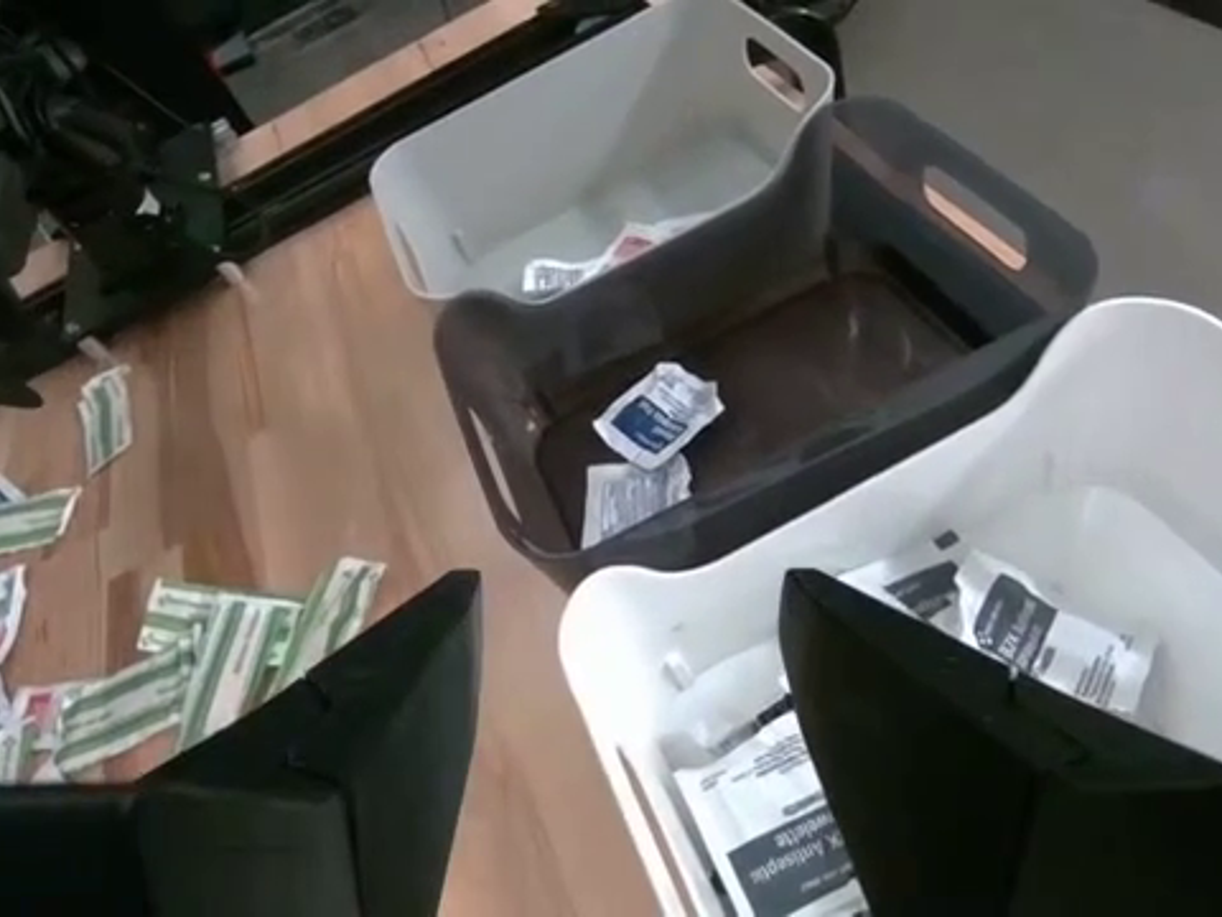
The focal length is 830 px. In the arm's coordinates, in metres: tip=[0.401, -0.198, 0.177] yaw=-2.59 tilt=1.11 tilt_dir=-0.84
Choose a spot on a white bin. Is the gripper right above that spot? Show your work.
White bin: at (1162, 434)
Going straight down, the gripper lands at: (799, 878)
Offset right in the picture ≈ 0.128 m
Offset up in the picture ≈ 0.105 m
Picture right, in the arm's axes = (cos(yaw), sin(yaw)) = (cos(-2.59), sin(-2.59)) = (-0.852, -0.524)
Picture up, in the arm's axes = (-sin(yaw), cos(yaw)) = (0.524, -0.852)
Move = offset right × picture right + offset up × picture up = 0.128 × (-0.852, -0.524) + 0.105 × (0.524, -0.852) = (-0.054, -0.157) m
Goal = tip + move = (0.401, -0.198) + (-0.054, -0.157) = (0.347, -0.355) m
Length of the move = √((-0.054)² + (-0.157)²) = 0.166 m
Lined up (within 0.02 m)? 0.166 ≥ 0.02, so no
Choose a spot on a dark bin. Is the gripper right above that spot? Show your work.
Dark bin: at (805, 383)
Going straight down, the gripper lands at: (799, 878)
Offset right in the picture ≈ 0.035 m
Offset up in the picture ≈ 0.191 m
Picture right, in the arm's axes = (cos(yaw), sin(yaw)) = (cos(-2.59), sin(-2.59)) = (-0.852, -0.524)
Picture up, in the arm's axes = (-sin(yaw), cos(yaw)) = (0.524, -0.852)
Move = offset right × picture right + offset up × picture up = 0.035 × (-0.852, -0.524) + 0.191 × (0.524, -0.852) = (0.070, -0.181) m
Goal = tip + move = (0.401, -0.198) + (0.070, -0.181) = (0.471, -0.379) m
Length of the move = √(0.070² + (-0.181)²) = 0.194 m
Lined up (within 0.02 m)? 0.194 ≥ 0.02, so no
